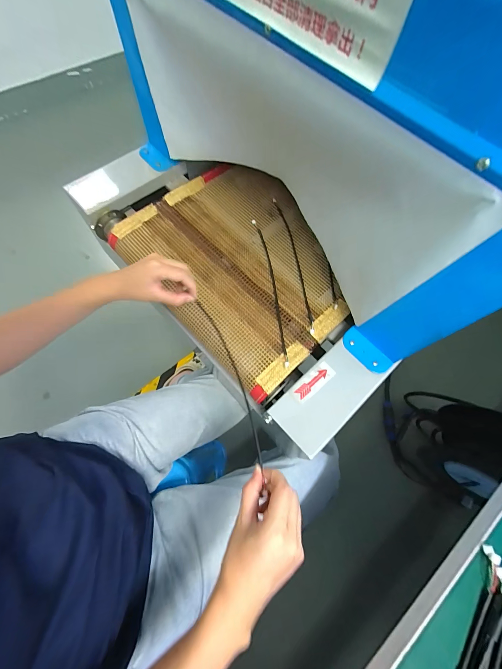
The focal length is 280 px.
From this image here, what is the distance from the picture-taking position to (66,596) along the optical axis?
0.267 metres

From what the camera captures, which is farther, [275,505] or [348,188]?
[348,188]

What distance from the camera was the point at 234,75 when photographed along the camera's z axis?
0.319 meters

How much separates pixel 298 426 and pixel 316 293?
218 millimetres

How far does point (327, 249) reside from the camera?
44.4 cm

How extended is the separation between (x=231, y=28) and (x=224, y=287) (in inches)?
11.41

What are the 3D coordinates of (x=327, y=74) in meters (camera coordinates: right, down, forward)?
(0.058, -0.196, 0.213)

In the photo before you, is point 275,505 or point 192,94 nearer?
point 275,505

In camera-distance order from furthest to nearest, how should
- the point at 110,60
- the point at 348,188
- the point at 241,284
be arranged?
the point at 110,60, the point at 241,284, the point at 348,188

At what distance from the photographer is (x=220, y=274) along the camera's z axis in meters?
0.470

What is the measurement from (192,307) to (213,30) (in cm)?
31.3

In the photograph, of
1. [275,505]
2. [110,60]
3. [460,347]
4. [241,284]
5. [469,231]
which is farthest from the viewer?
[110,60]

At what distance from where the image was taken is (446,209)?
0.227 meters

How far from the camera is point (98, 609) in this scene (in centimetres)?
29.9

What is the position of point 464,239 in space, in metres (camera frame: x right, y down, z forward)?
(0.173, -0.077, 0.229)

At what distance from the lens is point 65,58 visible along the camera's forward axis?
1193 millimetres

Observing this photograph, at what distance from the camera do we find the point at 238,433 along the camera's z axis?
42.47 inches

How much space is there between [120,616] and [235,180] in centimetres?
66.4

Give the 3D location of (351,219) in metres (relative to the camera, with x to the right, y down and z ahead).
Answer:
(0.126, -0.145, 0.356)

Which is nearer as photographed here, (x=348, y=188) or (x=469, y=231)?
(x=469, y=231)

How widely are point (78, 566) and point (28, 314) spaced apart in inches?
10.99

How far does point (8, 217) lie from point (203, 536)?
97.90 inches

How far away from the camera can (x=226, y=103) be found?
14.72 inches
